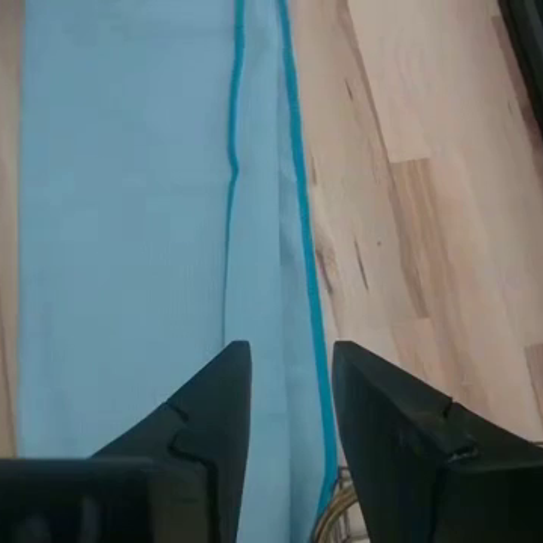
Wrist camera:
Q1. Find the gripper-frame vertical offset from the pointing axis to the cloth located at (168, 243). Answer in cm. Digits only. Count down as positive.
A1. 2.3

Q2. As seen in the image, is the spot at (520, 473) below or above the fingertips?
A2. below

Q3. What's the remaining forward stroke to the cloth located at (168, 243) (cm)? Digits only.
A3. 16.4

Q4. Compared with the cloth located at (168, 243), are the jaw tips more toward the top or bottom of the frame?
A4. bottom

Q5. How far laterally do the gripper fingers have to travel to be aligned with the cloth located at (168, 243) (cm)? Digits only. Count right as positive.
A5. -5.4

